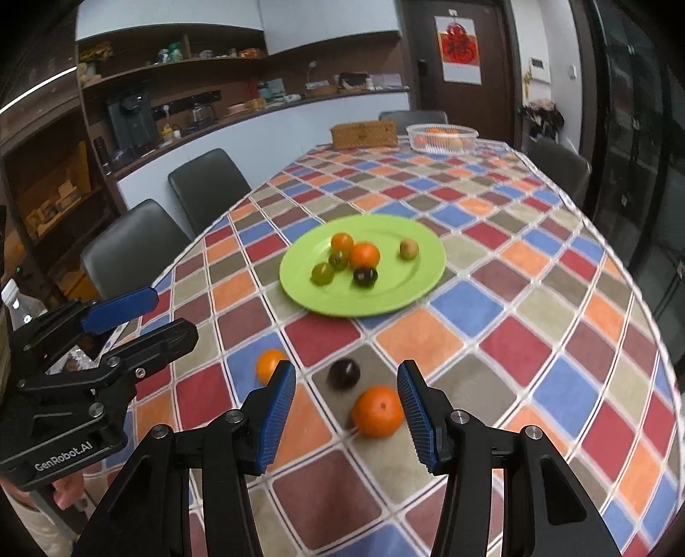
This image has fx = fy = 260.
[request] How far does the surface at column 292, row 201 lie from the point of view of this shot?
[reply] 0.572 metres.
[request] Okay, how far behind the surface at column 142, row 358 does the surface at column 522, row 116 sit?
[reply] 1.316 metres.
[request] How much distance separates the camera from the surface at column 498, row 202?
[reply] 0.445 metres.
